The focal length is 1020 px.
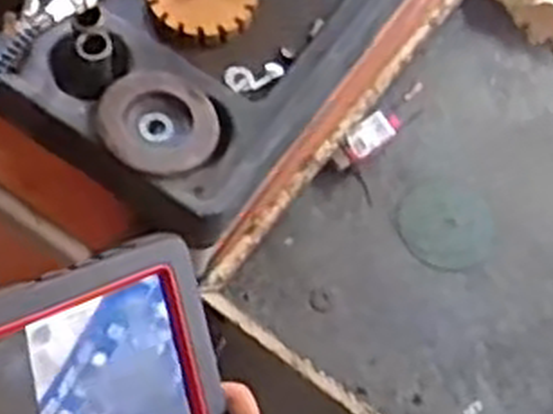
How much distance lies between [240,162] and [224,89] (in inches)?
2.93

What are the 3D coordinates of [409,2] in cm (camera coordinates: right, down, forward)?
(12.7, -19.6, 98.1)

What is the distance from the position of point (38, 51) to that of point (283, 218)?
0.920ft

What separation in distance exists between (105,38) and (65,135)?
3.25 inches

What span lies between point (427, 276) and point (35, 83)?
395mm

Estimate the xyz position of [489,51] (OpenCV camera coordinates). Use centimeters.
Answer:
(21.3, -15.8, 104.3)

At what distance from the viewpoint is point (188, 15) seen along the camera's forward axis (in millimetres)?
839

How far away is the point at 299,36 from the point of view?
865mm

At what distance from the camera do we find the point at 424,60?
1036 mm

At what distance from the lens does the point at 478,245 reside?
37.60 inches

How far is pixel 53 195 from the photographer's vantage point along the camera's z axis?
97.5cm

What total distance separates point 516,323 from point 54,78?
1.497ft

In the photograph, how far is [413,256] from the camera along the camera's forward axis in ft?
3.136

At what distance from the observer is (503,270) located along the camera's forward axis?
0.943 m

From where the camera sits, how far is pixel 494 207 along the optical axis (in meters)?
0.971

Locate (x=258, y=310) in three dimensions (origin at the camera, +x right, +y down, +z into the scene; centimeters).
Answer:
(-1.7, 9.2, 91.8)

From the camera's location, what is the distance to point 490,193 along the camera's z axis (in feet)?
3.205
